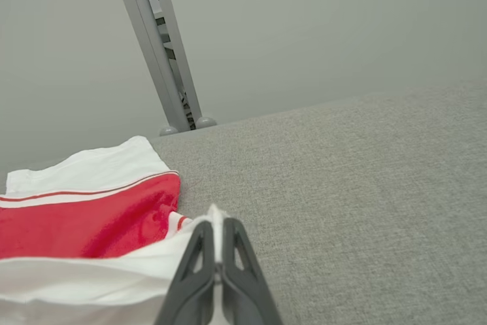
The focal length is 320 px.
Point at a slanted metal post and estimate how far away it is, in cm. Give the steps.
Pixel: (156, 39)
Edge pixels: (137, 39), (177, 26)
Size in pixels = √((177 - 137)² + (39 - 26)²) = 42 px
Physical size ≈ 6.8 cm
Depth = focal length × physical size / size in pixels = 320 × 6.8 / 42 = 51.8 cm
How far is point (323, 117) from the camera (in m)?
0.294
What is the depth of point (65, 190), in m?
0.264
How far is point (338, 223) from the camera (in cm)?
18.0
